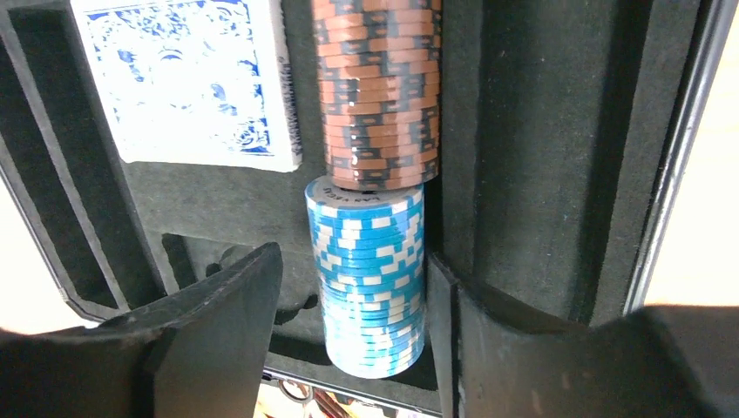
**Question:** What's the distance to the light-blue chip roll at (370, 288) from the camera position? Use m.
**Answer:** 0.122 m.

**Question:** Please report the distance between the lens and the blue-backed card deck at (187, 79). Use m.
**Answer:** 0.138 m.

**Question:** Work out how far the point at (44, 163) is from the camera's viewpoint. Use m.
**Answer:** 0.227 m.

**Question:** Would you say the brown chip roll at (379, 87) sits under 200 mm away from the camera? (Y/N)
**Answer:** Y.

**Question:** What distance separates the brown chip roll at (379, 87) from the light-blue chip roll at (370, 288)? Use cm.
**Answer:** 6.3 cm.

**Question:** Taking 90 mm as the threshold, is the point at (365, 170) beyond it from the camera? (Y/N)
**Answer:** Y.

